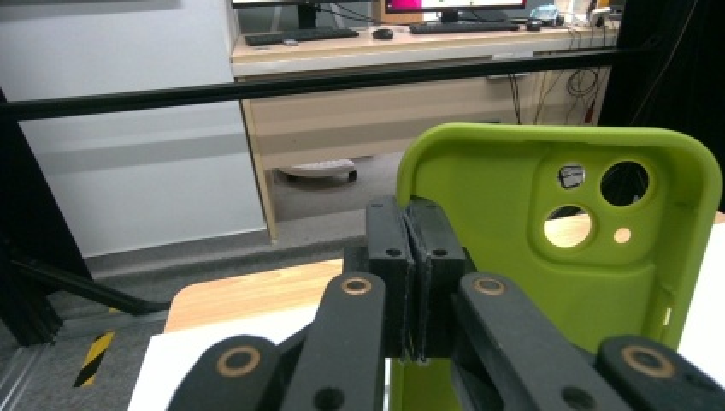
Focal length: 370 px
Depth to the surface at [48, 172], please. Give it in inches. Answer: 47 in
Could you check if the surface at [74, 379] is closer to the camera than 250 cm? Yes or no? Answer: Yes
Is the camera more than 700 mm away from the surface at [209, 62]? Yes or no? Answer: Yes
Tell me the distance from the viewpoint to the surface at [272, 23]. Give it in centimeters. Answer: 182 cm
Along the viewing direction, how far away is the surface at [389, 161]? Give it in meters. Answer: 2.17 m
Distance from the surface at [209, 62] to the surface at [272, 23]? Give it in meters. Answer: 0.81 m
